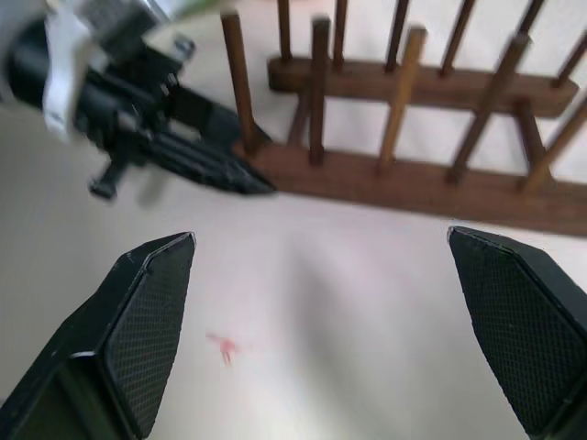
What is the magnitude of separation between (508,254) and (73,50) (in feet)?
0.571

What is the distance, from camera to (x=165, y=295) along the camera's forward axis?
80mm

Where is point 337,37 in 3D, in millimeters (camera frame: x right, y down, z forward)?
(35, -129, 253)

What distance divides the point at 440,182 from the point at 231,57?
0.126 meters

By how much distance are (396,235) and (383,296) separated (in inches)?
1.50

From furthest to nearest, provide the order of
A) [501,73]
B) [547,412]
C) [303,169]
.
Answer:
[303,169] → [501,73] → [547,412]

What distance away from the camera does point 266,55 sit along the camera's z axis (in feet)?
0.971

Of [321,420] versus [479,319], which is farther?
[321,420]

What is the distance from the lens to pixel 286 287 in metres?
0.185

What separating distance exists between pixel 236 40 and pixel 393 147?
0.297 ft

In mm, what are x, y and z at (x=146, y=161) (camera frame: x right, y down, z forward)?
(-76, -32, 195)

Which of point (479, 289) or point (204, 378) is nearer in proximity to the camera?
point (479, 289)

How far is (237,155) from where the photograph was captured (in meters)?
0.203

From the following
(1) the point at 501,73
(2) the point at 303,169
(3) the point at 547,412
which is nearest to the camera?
(3) the point at 547,412

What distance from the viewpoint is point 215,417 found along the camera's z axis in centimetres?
15.3

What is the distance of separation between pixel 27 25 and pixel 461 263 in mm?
206

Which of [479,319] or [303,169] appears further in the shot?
[303,169]

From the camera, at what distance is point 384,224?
0.670 feet

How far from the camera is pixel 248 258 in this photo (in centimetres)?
19.4

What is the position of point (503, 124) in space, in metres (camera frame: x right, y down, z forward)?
(0.150, -0.067, 0.250)

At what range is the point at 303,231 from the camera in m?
0.202

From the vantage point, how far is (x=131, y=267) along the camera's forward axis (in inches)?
2.81

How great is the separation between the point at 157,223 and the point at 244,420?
0.113 metres
